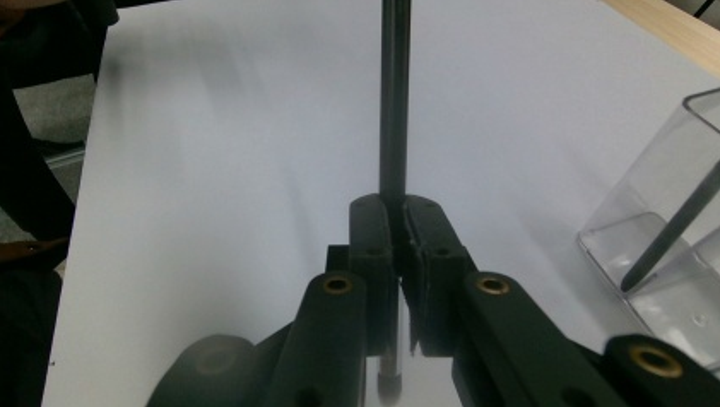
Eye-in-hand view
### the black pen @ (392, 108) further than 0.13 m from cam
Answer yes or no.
No.

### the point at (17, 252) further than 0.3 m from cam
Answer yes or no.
Yes.

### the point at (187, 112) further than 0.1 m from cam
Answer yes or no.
Yes.

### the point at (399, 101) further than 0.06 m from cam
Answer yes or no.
Yes.

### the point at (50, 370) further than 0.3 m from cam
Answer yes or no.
No.

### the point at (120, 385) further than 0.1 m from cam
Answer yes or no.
Yes.

